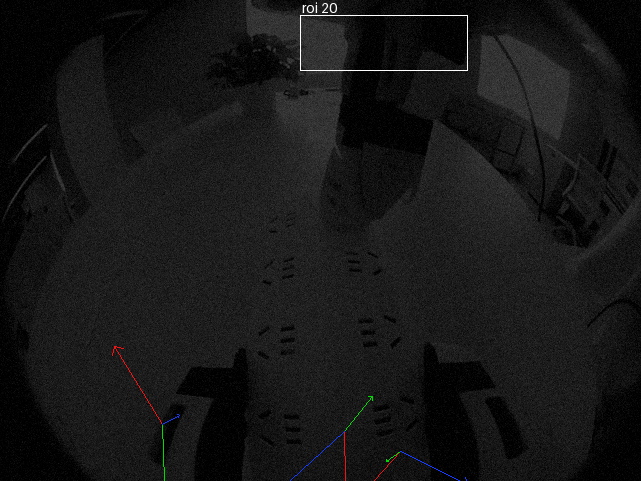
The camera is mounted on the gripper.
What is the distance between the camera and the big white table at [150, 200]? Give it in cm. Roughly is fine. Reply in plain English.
Around 27 centimetres.

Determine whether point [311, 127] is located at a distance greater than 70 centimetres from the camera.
No

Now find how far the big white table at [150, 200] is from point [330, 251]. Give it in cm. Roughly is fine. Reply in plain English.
The distance is about 35 centimetres.

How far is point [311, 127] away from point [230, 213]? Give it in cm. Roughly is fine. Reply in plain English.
Estimated: 32 centimetres.

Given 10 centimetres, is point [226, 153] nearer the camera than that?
No

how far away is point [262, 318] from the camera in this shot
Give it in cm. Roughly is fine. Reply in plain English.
Looks like 11 centimetres.

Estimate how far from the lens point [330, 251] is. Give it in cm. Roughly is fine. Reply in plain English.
It's about 14 centimetres away.

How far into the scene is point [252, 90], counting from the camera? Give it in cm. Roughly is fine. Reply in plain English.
I'd say 53 centimetres.

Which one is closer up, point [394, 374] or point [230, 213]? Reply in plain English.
Point [394, 374], it seems.

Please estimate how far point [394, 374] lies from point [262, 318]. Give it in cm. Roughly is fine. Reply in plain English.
My estimate is 7 centimetres.

